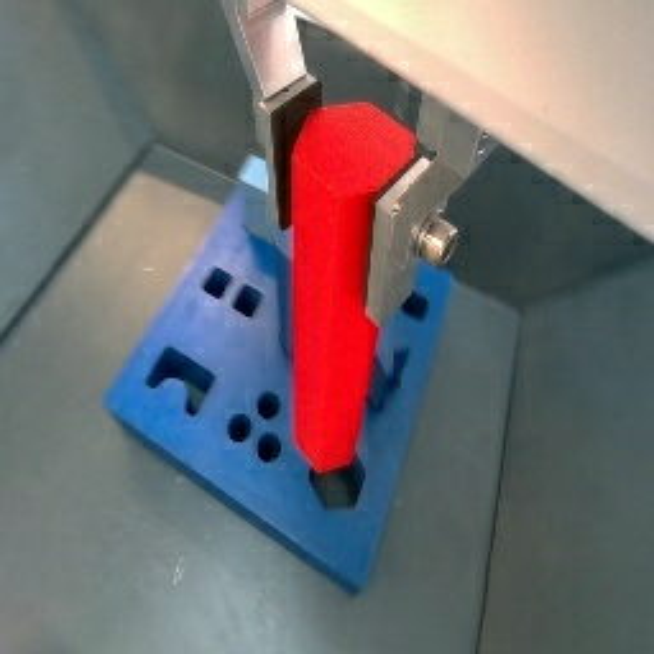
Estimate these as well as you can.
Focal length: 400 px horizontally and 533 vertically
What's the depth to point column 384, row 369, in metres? 0.288 m
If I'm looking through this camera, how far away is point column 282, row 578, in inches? 12.6 in
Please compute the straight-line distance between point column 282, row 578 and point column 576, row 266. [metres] 0.349 m
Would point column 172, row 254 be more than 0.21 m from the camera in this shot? Yes
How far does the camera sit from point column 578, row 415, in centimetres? 33.1 cm
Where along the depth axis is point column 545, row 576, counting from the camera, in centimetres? 29.3 cm
